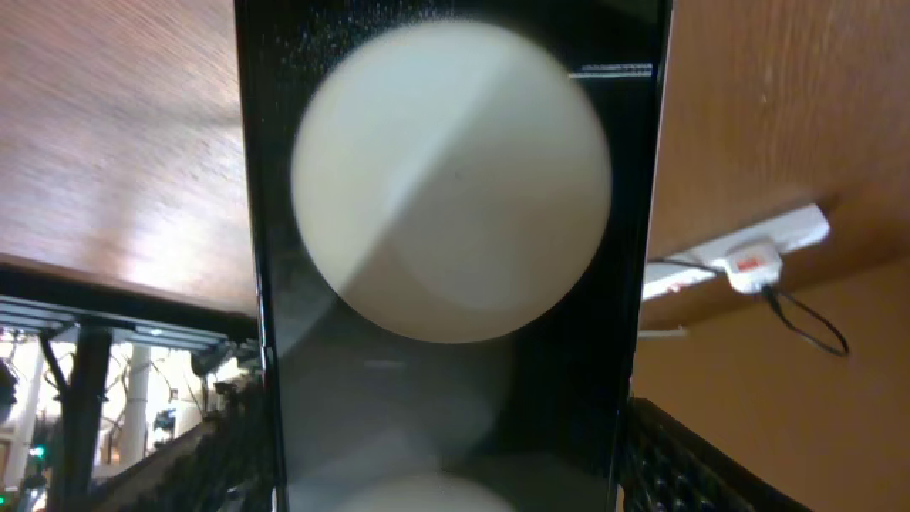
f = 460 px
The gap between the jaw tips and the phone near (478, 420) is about 0.9 cm.
